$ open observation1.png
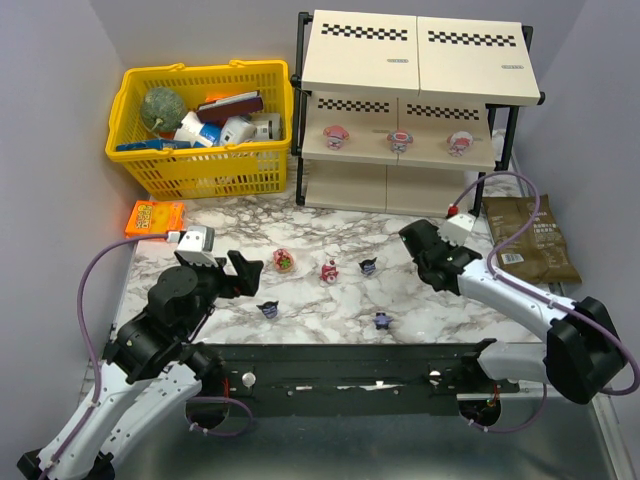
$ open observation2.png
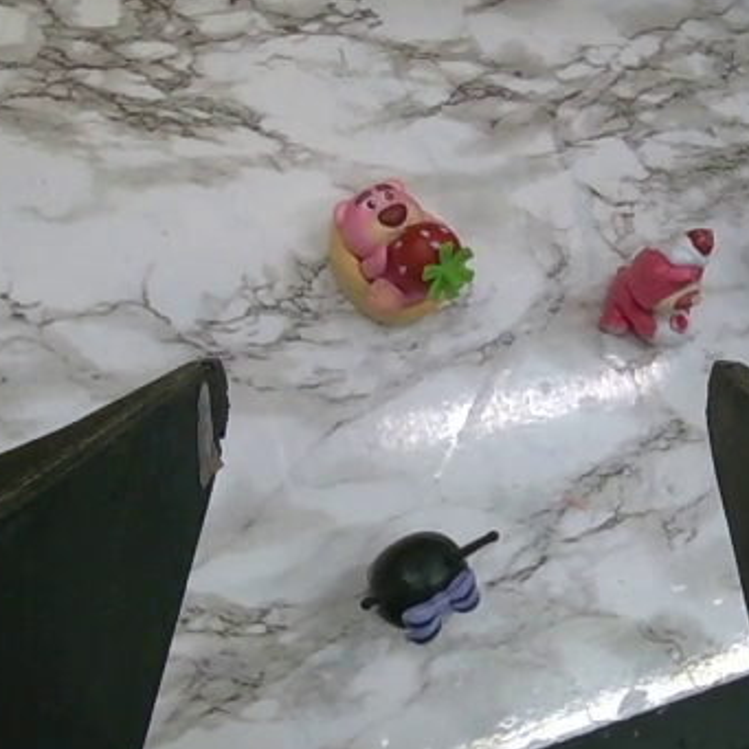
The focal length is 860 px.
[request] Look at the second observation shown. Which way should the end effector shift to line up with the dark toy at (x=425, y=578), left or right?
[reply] left
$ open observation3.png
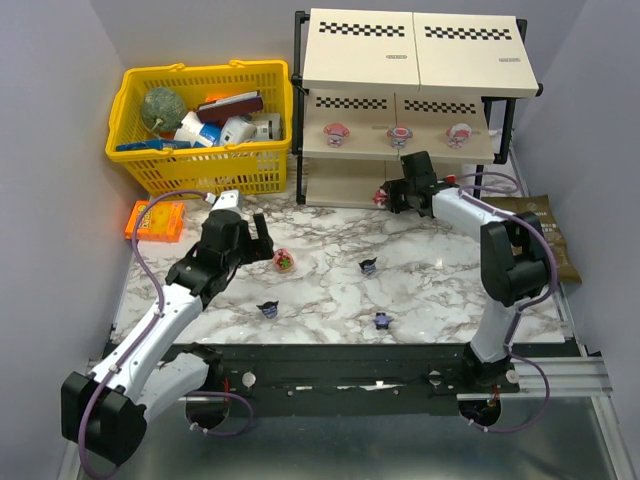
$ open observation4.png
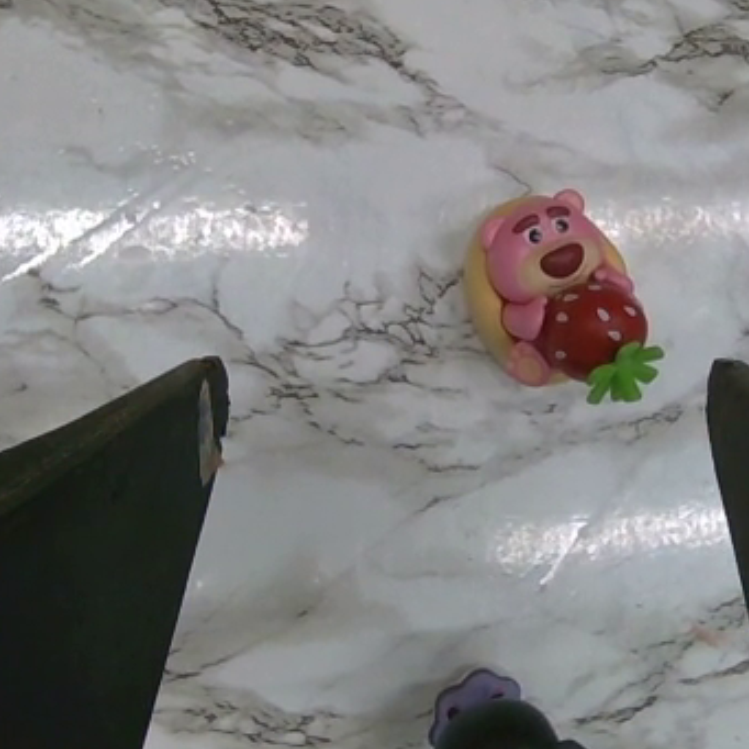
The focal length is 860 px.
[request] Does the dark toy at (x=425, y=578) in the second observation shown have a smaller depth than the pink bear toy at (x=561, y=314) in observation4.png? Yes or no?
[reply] no
